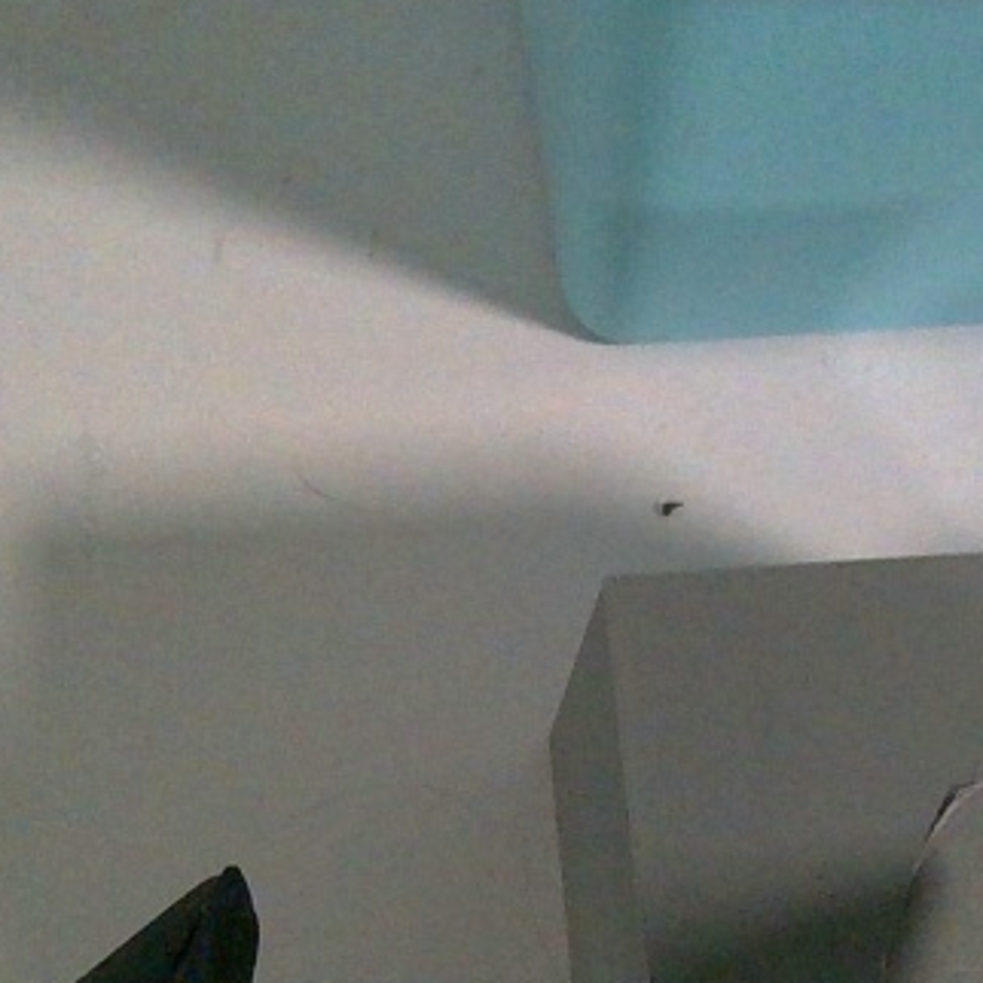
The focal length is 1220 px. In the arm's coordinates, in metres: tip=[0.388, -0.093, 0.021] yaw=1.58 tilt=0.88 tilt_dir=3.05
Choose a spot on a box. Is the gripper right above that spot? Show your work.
Box: at (837, 102)
Going straight down, the gripper lands at: (719, 889)
Gap right in the image ≈ 0.017 m
Gap up in the image ≈ 0.091 m
Image right, in the arm's axes = (cos(yaw), sin(yaw)) = (cos(1.58), sin(1.58)) = (-0.009, 1.000)
Image up, in the arm's axes = (-sin(yaw), cos(yaw)) = (-1.000, -0.009)
Move = gap right × image right + gap up × image up = 0.017 × (-0.009, 1.000) + 0.091 × (-1.000, -0.009) = (-0.091, 0.016) m
Target = tip + move = (0.388, -0.093) + (-0.091, 0.016) = (0.297, -0.077) m
Length of the move = √((-0.091)² + 0.016²) = 0.092 m
Lined up (within 0.02 m)? 0.092 ≥ 0.02, so no
